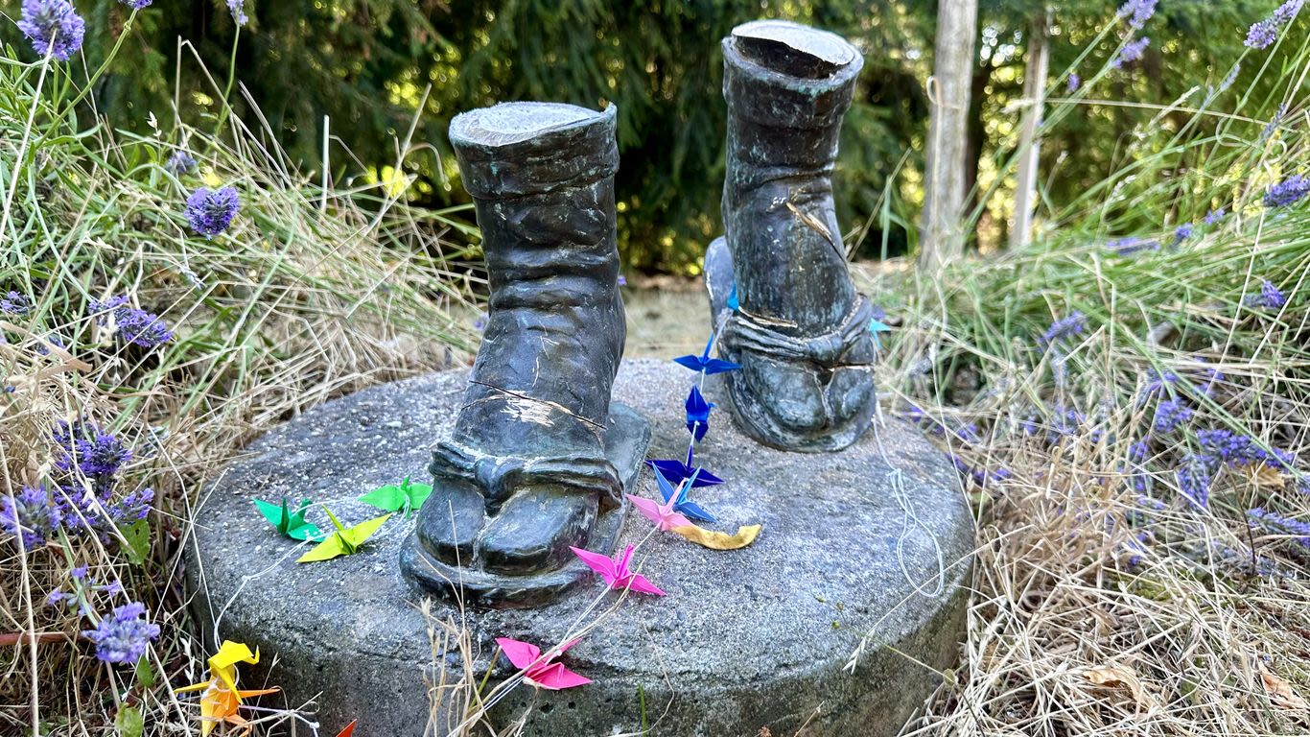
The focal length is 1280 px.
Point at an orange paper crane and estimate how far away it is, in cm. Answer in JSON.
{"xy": [224, 687], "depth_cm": 71.5}
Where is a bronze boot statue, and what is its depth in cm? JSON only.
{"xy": [535, 366], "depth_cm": 79.5}
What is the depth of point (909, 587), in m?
0.816
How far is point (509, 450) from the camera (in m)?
0.772
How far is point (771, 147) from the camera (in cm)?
93.3
